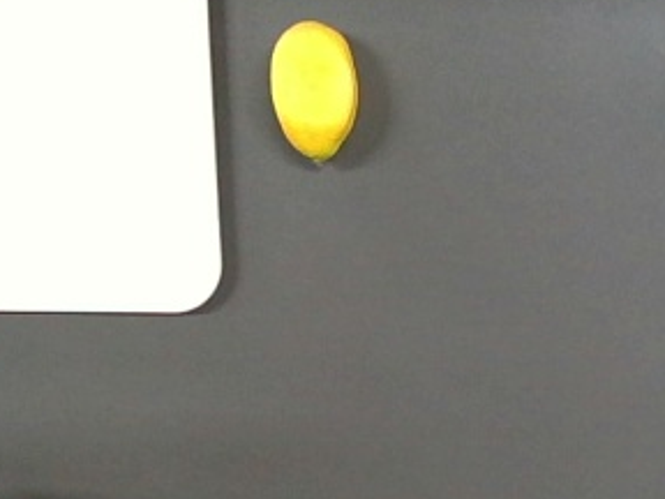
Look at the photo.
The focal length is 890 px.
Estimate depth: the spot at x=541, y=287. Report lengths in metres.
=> Looks like 0.613 metres.
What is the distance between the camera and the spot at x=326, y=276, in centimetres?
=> 63.7 centimetres, roughly.
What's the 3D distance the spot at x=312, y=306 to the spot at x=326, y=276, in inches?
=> They're about 0.9 inches apart.
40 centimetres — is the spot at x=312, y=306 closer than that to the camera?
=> No.
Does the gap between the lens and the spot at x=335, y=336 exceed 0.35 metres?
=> Yes.
